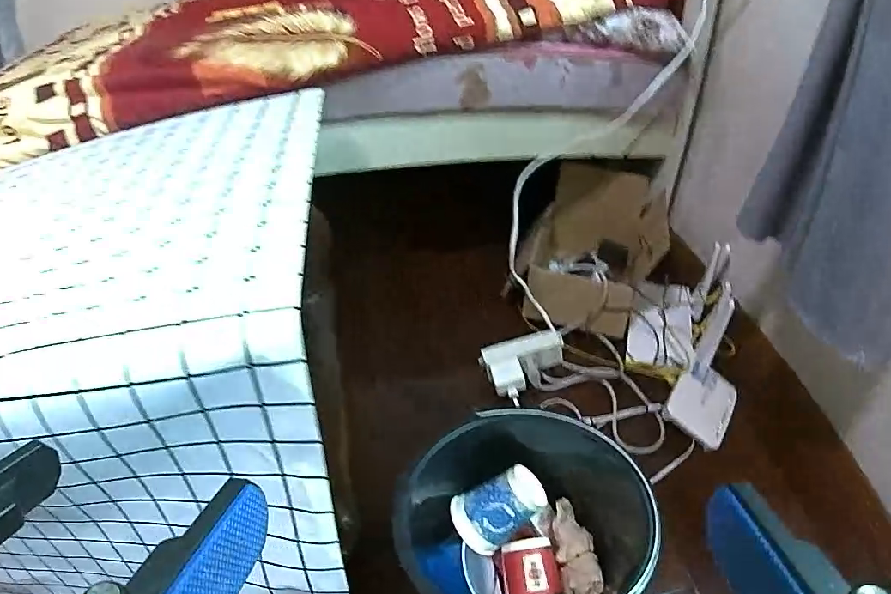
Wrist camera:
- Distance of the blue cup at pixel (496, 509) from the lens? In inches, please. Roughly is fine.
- 20 inches.
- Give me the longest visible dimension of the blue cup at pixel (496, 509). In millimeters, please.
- 101 millimeters.
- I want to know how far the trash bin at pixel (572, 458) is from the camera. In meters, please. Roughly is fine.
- 0.54 meters.
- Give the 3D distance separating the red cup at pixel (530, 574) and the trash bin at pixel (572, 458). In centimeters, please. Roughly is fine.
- 13 centimeters.
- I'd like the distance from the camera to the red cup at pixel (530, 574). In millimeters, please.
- 509 millimeters.
